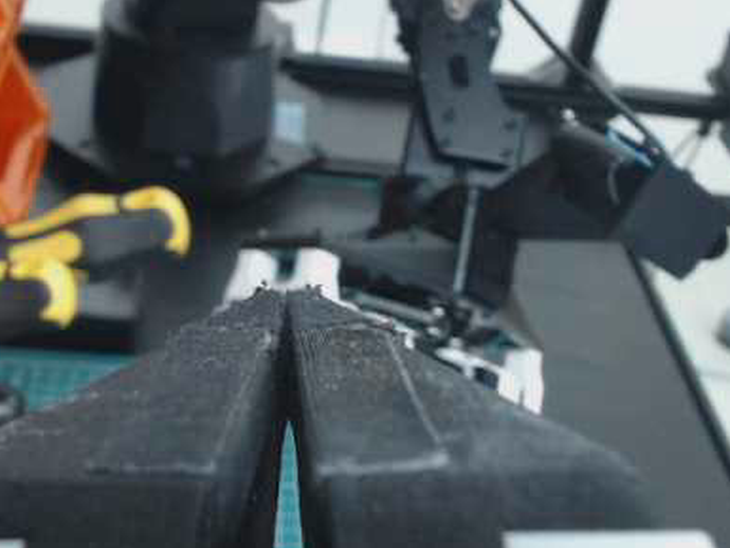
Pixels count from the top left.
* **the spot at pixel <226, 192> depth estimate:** 0.731 meters
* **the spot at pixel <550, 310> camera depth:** 0.724 meters
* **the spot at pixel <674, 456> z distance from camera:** 0.631 meters
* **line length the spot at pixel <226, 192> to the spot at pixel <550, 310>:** 0.207 meters
